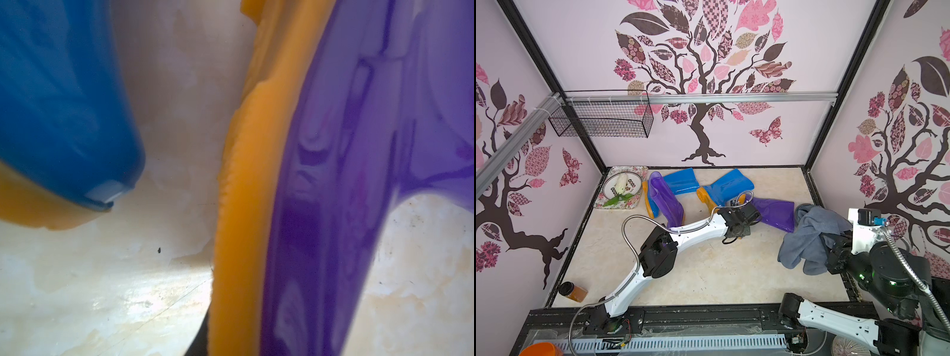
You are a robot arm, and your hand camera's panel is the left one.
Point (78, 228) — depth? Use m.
About 0.116m

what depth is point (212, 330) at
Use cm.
About 5.5cm

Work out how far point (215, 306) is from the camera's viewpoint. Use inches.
About 2.2in

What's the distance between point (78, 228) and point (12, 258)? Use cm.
About 3.5cm

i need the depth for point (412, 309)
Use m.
About 0.153m

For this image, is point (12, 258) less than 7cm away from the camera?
No

